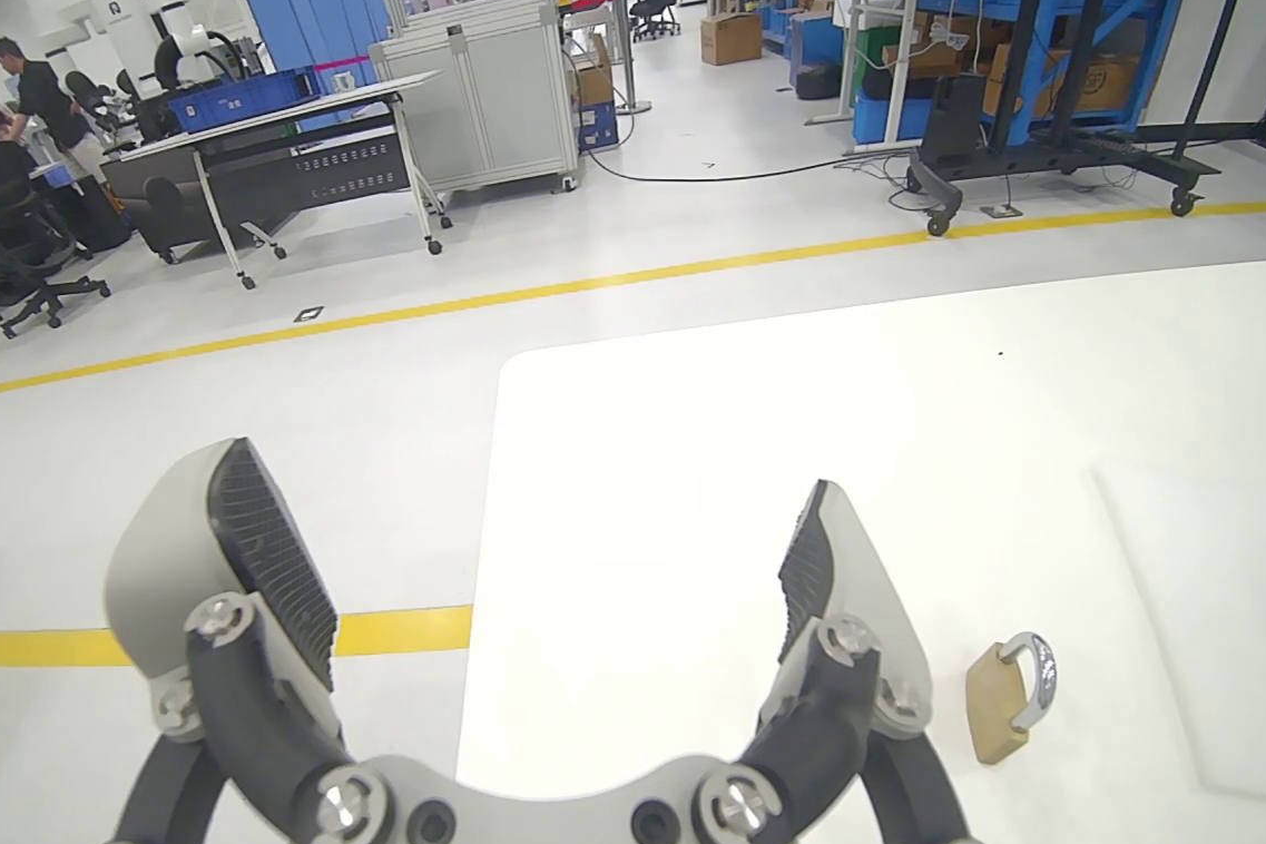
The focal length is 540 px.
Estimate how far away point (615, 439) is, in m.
0.418
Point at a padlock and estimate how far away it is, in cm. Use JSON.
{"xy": [1000, 709], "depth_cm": 22.0}
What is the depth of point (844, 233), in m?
2.189
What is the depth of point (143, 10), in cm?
293.9
